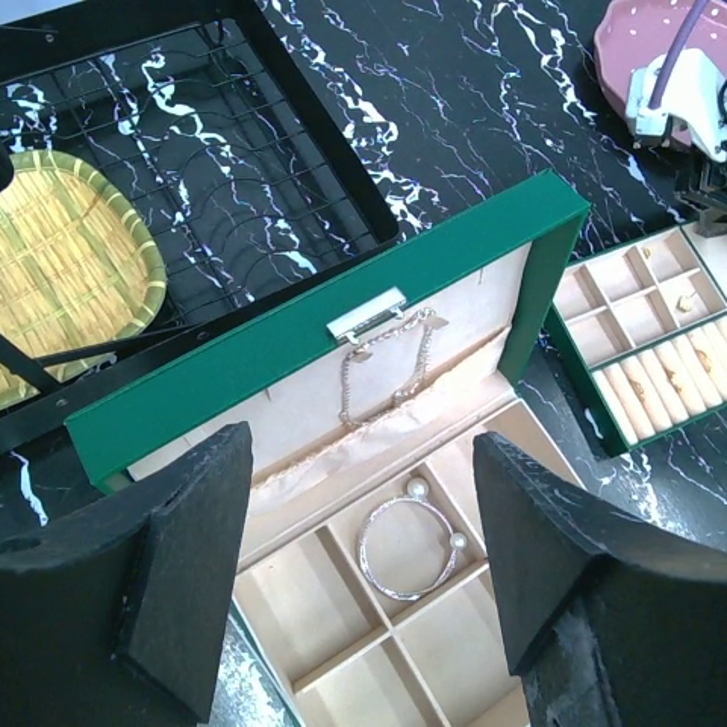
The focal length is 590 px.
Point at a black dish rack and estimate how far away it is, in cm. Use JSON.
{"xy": [180, 97], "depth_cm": 51.0}
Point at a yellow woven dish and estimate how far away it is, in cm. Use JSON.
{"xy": [56, 261], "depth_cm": 41.9}
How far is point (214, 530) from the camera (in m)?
0.112
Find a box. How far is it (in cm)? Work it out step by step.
Position in the image: (671, 324)
Edges: (643, 240), (720, 408)
Span in pixels = √((720 - 643)² + (408 - 240)²) = 185 px
Physical span ≈ 15.5 cm
Depth = focal length × physical span / span in pixels = 590 × 15.5 / 185 = 49.4 cm
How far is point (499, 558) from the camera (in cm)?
12.6
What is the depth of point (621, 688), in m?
0.067
